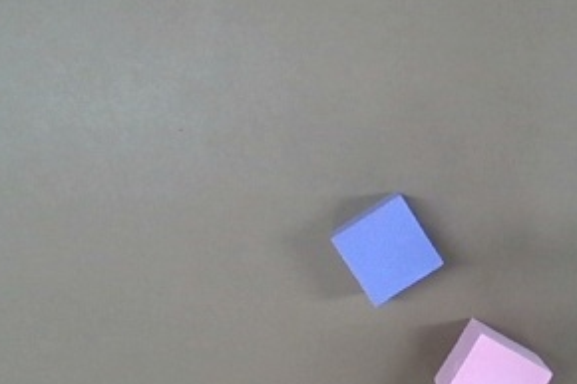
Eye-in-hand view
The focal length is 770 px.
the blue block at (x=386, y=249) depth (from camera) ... 56.1 cm
